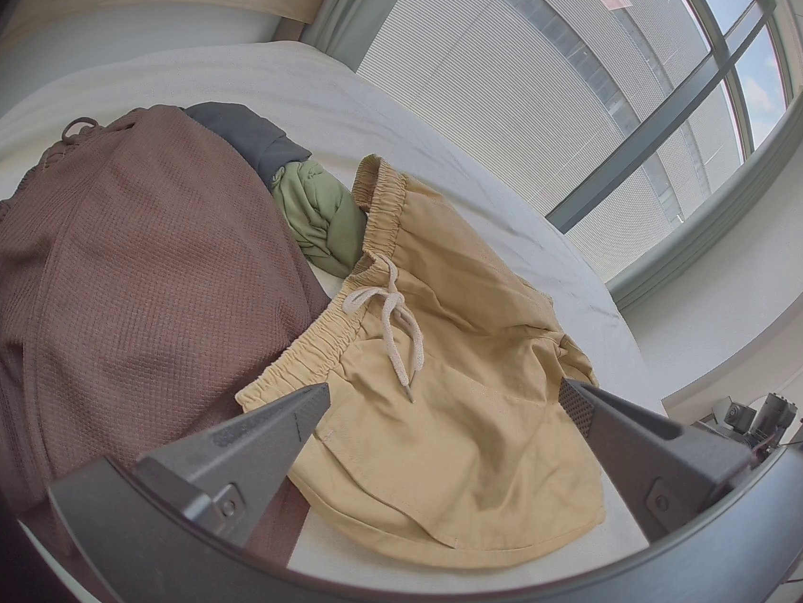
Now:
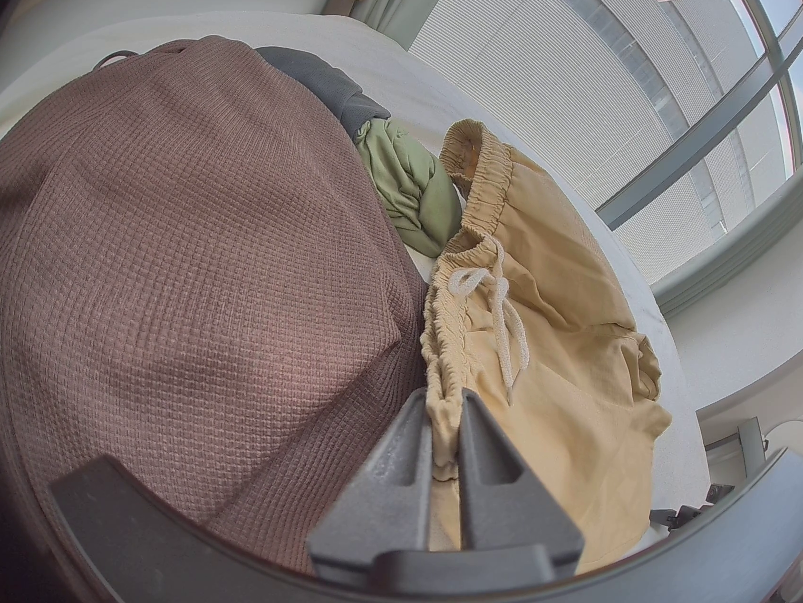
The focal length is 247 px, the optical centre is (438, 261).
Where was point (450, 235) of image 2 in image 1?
[356, 258]
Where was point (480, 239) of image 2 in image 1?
[373, 261]
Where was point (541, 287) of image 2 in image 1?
[442, 298]
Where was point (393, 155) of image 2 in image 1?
[303, 195]
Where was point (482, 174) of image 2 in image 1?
[377, 205]
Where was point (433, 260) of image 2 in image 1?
[342, 280]
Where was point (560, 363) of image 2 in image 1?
[466, 365]
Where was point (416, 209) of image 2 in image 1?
[324, 238]
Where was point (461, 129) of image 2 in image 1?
[370, 162]
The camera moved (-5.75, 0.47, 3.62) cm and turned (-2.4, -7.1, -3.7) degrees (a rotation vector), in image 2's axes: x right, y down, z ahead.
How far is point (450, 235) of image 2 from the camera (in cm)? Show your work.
Match in image 1: (356, 258)
Lens distortion: small
With the camera's turn undone = (356, 258) rotated by (2.4, 7.1, 3.7) degrees = (389, 244)
Parallax in x = 389 - 450 = -61 px
Pixels from centre = 389 - 438 = -49 px
Depth = (focal length · move right - pixels from centre · move ahead) / parallax = (247 · (-5.75) - (-49) · 3.62) / (-61) = (-1420.25 - (-177.38)) / (-61) = -1242.87 / (-61) = 20.4 cm
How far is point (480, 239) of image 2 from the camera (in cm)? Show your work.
Match in image 1: (373, 261)
Lens distortion: small
With the camera's turn undone = (373, 261) rotated by (2.4, 7.1, 3.7) degrees = (405, 248)
Parallax in x = 405 - 480 = -75 px
Pixels from centre = 405 - 438 = -33 px
Depth = (focal length · move right - pixels from centre · move ahead) / parallax = (247 · (-5.75) - (-33) · 3.62) / (-75) = (-1420.25 - (-119.46)) / (-75) = -1300.79 / (-75) = 17.3 cm
